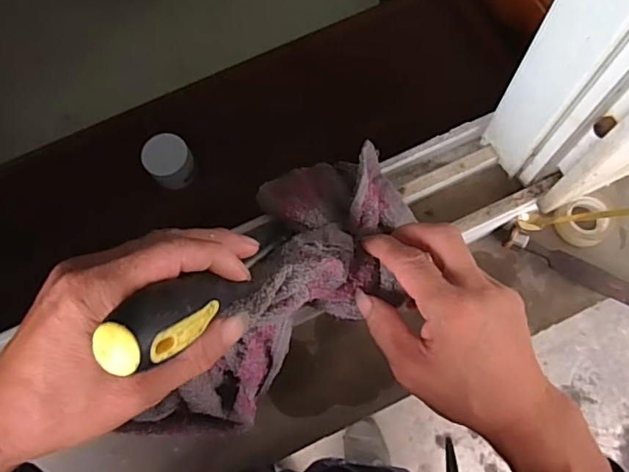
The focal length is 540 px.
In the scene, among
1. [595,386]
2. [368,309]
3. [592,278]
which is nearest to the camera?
[368,309]

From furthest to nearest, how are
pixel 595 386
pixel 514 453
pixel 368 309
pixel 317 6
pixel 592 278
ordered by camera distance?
pixel 317 6 > pixel 595 386 > pixel 592 278 > pixel 368 309 > pixel 514 453

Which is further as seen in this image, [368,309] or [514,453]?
[368,309]

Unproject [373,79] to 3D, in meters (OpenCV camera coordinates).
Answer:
(0.096, -0.256, 0.881)

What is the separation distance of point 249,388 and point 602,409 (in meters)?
1.178

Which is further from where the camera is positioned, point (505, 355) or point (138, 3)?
point (138, 3)

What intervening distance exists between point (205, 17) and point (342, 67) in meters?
1.010

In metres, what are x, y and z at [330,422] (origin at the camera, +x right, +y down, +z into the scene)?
(0.013, 0.143, 0.418)

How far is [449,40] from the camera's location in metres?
0.874

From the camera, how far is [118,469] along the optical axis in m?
0.416

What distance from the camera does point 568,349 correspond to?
4.204 feet

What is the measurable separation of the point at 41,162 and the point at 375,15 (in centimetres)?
55.8

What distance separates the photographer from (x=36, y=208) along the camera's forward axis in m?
0.752

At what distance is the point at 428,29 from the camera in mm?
869

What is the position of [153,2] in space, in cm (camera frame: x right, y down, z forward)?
(-50.6, -73.3, 169.6)

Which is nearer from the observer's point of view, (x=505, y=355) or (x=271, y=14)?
(x=505, y=355)

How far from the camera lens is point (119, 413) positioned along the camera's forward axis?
0.844ft

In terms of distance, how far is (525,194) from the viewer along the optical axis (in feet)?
1.322

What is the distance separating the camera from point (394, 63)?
0.878 m

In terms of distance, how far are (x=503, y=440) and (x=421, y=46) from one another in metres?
0.707

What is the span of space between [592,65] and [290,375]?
308mm

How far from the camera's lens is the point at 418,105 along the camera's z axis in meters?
0.886

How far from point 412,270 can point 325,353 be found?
0.431 ft
